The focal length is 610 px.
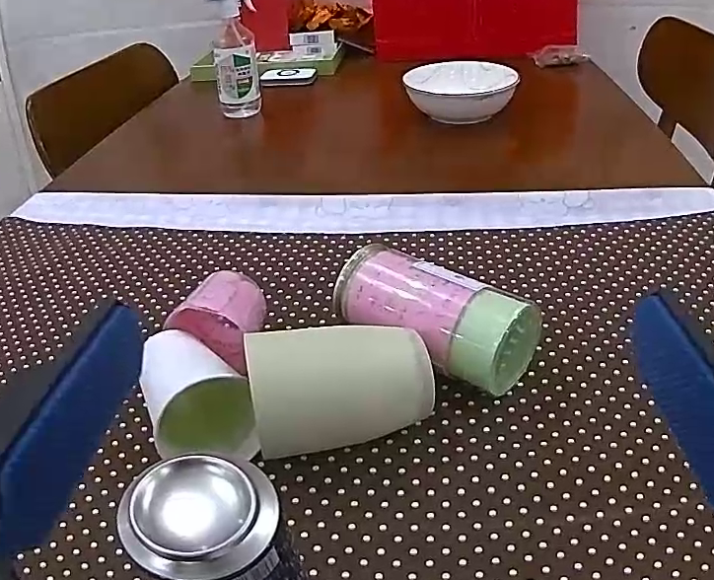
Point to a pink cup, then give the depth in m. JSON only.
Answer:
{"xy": [217, 305], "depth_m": 0.418}

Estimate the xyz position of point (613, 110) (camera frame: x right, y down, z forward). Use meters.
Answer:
(0.389, -0.256, 0.833)

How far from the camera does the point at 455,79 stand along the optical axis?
2.927 ft

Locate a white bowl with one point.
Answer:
[462,89]

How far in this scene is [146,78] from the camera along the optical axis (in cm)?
113.4

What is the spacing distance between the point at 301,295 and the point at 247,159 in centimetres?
32.7

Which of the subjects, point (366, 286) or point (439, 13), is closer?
point (366, 286)

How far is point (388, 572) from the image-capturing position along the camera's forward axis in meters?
0.31

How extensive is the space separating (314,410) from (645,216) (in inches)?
16.41

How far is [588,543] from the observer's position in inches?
12.05

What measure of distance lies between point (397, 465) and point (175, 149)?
0.62 meters

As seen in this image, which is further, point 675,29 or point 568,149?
point 675,29

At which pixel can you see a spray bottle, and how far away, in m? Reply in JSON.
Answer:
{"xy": [235, 56], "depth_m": 0.880}

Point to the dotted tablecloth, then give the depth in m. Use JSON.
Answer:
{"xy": [561, 517], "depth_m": 0.325}

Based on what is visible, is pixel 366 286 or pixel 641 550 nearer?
pixel 641 550

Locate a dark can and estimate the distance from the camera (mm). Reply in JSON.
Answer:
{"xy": [217, 546], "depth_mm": 208}

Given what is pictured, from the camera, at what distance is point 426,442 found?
386 millimetres

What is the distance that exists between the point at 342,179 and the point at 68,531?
1.661 ft

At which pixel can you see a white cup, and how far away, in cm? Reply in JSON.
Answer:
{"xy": [196, 398], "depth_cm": 35.3}

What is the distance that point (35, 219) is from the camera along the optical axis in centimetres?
67.7

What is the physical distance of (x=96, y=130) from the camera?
38.81 inches

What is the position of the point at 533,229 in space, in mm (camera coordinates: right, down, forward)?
(173, -56, 582)

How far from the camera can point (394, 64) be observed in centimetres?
113.8
